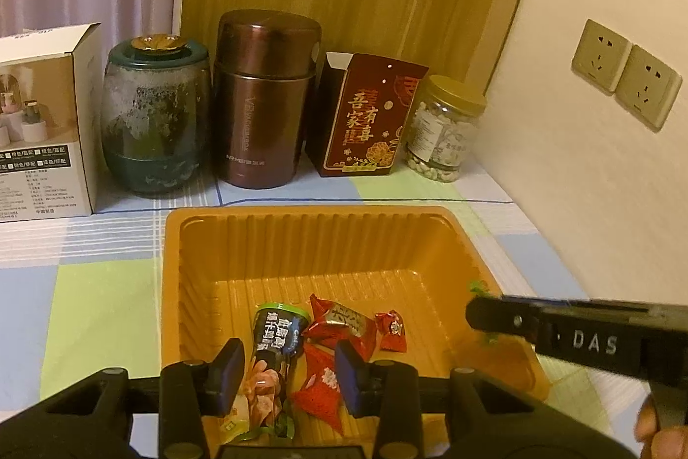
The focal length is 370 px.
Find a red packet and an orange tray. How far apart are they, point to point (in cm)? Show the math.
Red packet: pixel (389, 322), depth ≈ 30.1 cm
Orange tray: pixel (409, 260), depth ≈ 36.3 cm
Offset in the image plane ≈ 6.4 cm
Depth offset = 36.3 − 30.1 = 6.2 cm
Straight-line distance = √(offset in the image plane² + depth offset²) = √(6.4² + 6.2²) = 8.9 cm
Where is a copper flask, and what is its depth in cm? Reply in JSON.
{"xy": [266, 51], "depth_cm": 31.9}
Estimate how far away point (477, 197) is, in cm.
50.3
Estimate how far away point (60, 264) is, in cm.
30.0
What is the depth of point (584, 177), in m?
0.389
